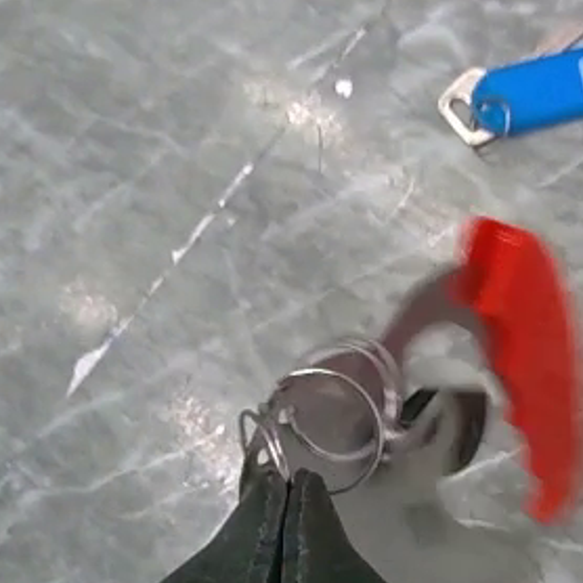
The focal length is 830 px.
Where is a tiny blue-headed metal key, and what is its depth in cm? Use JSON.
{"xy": [565, 87], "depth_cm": 26.5}
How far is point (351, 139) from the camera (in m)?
0.29
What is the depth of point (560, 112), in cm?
26.6
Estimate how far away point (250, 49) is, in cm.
30.3
